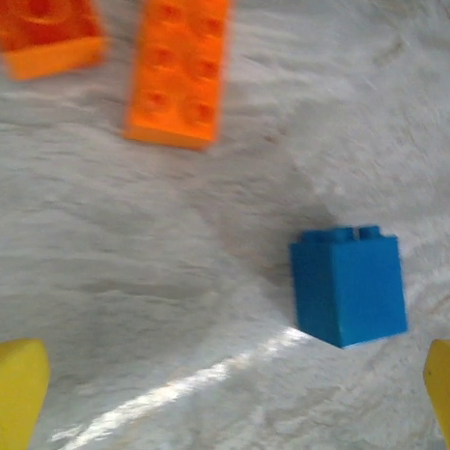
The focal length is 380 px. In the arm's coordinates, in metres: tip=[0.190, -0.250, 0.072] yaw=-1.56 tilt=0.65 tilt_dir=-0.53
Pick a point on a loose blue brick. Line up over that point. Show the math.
Loose blue brick: pixel (349, 287)
Where the gripper would land: (181, 322)
Offset right in the picture ≈ 0.055 m
Offset up in the picture ≈ 0.014 m
Picture right, in the arm's axes = (cos(yaw), sin(yaw)) = (cos(-1.56), sin(-1.56)) = (0.011, -1.000)
Picture up, in the arm's axes = (-sin(yaw), cos(yaw)) = (1.000, 0.011)
Move = offset right × picture right + offset up × picture up = 0.055 × (0.011, -1.000) + 0.014 × (1.000, 0.011) = (0.015, -0.055) m
Goal = tip + move = (0.190, -0.250) + (0.015, -0.055) = (0.205, -0.305) m
Distance to move = √(0.015² + (-0.055)²) = 0.057 m
Lined up already (within 0.02 m)? 0.057 ≥ 0.02, so no
